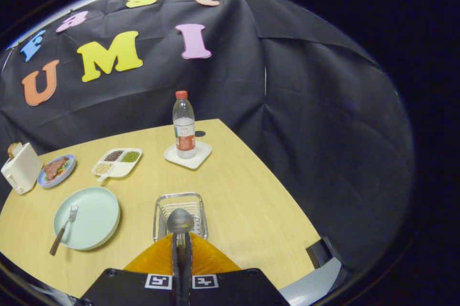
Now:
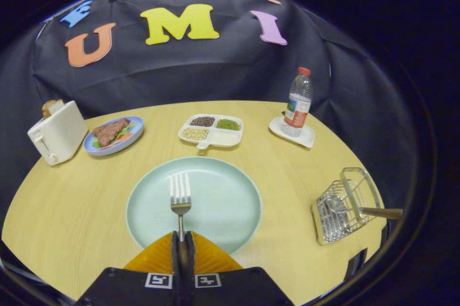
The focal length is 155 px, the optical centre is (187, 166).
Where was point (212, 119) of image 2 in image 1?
[121, 153]
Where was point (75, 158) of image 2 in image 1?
[34, 189]
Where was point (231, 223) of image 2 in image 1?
[102, 232]
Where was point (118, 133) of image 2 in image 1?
[59, 169]
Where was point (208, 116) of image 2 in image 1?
[120, 150]
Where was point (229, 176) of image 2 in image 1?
[109, 201]
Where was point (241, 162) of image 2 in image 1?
[127, 189]
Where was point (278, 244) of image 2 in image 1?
[132, 251]
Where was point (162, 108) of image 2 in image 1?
[94, 142]
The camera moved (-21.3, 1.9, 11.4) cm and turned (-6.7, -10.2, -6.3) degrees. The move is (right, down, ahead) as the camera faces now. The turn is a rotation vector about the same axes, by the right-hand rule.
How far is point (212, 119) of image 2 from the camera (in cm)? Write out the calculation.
Same point in image 1: (121, 153)
Lens distortion: too large to triangulate
Depth by eye: about 44.8 cm
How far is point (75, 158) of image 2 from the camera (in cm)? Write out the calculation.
Same point in image 1: (34, 189)
Lens distortion: too large to triangulate
Depth by eye: about 39.5 cm
